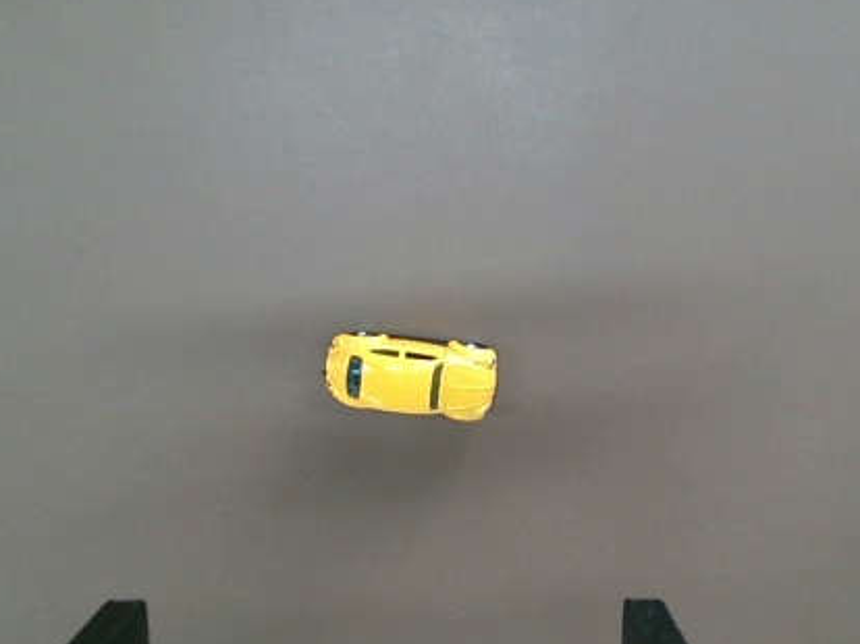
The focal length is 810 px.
**check: width of the yellow beetle car at (397,374) < 3 in?
(A) No
(B) Yes**
B

**how long the yellow beetle car at (397,374) in real life
(A) 6.3 in
(B) 4.0 in**
B

